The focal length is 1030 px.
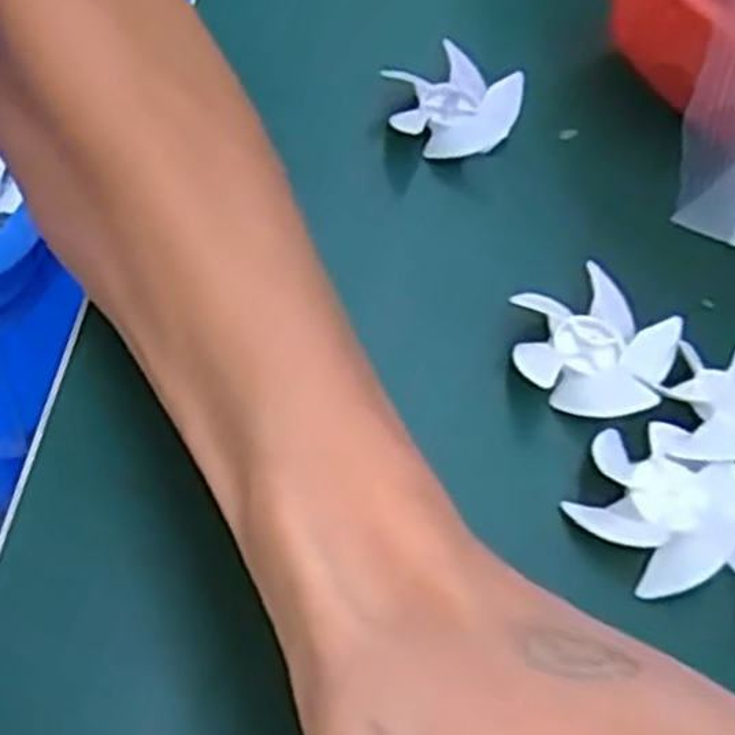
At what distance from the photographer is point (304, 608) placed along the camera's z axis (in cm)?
16.5

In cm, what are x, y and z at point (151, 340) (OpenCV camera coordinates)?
(-4.7, -0.6, 22.1)

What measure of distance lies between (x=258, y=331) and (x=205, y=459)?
0.03 meters

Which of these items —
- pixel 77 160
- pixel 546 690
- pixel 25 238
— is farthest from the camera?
pixel 25 238

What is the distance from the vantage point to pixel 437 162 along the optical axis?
320mm

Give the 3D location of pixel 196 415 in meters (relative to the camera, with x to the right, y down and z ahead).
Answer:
(-0.035, 0.010, 0.208)

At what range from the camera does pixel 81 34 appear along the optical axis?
234 millimetres

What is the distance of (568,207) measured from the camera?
31.1cm

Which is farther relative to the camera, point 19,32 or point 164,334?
point 19,32

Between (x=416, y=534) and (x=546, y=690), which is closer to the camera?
(x=546, y=690)

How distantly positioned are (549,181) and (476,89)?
38mm

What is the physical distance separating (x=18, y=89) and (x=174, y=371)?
9.3 centimetres

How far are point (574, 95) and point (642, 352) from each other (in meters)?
0.11

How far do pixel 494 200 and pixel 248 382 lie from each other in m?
0.14

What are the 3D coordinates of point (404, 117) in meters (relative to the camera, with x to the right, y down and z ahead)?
(0.012, -0.079, 0.323)

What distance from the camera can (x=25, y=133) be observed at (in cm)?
25.6

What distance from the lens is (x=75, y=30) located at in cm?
23.4

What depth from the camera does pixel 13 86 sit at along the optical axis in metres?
0.25

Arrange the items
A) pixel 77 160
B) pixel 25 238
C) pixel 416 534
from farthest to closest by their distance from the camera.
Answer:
pixel 25 238 → pixel 77 160 → pixel 416 534

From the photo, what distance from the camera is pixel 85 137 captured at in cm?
23.1

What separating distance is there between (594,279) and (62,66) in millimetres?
151

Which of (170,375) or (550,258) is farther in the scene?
(550,258)

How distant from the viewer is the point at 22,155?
0.868ft
